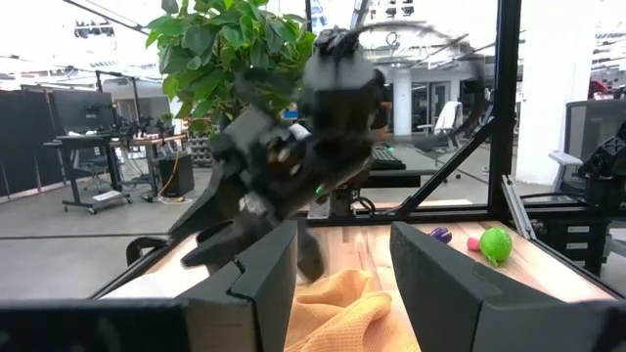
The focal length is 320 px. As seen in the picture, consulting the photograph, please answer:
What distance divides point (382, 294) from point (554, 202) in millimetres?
658

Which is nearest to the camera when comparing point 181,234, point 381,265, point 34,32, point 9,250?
point 181,234

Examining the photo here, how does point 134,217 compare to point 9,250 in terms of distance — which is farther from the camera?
point 134,217

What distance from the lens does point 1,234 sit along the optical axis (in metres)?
3.117

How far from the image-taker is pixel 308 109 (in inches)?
10.33

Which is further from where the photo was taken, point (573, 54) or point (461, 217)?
point (573, 54)

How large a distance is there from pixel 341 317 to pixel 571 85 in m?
4.120

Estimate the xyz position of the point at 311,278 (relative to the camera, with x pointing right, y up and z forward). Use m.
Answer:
(-0.003, -0.077, 0.246)

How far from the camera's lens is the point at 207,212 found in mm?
290

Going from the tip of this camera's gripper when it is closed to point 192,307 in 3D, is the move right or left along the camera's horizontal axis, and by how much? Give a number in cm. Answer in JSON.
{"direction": "left", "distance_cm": 2.4}

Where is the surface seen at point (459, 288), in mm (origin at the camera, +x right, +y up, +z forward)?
(29, -22, 63)

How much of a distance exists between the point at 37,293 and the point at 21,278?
37.5cm

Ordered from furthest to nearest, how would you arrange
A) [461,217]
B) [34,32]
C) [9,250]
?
[34,32], [9,250], [461,217]

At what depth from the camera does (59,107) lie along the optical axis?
12.211ft

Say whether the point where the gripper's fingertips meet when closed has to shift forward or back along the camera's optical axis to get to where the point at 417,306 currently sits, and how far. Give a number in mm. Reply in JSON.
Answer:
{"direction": "back", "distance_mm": 26}

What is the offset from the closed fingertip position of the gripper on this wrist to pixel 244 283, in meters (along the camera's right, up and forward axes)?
(-0.025, -0.002, -0.046)

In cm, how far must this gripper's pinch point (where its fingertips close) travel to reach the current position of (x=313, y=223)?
67.8

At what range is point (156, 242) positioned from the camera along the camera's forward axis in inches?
25.67

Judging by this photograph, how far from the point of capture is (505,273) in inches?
20.79

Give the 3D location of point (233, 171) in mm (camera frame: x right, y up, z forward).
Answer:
(-73, 6, 280)

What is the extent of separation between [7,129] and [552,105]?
243.57 inches

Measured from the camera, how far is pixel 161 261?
1.987 ft

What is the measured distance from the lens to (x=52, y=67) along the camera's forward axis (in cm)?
447.0

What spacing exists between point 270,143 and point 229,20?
0.673ft

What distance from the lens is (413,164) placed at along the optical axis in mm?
1168

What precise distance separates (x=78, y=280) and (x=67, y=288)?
10.9 centimetres

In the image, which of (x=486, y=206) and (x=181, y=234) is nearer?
(x=181, y=234)
